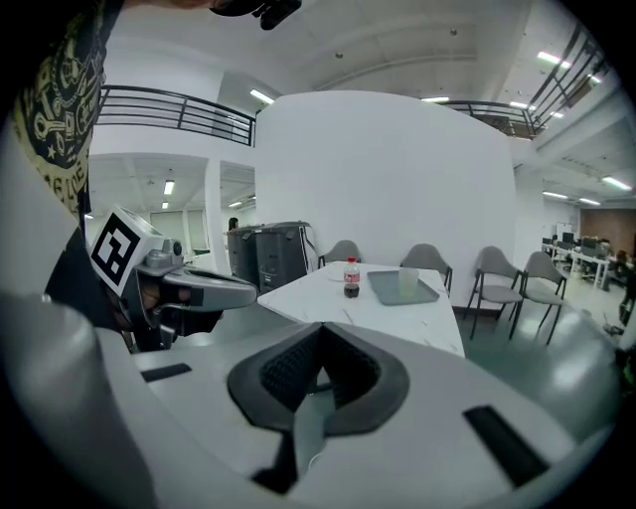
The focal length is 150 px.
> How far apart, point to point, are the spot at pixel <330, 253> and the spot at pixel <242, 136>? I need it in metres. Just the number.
3.199
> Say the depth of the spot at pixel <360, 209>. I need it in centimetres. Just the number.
176.9
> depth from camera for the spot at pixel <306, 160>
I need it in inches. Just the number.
81.7
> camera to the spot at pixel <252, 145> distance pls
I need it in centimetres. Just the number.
275.7
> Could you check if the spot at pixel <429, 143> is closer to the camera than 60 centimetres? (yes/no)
no
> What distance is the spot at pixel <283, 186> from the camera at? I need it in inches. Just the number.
94.6
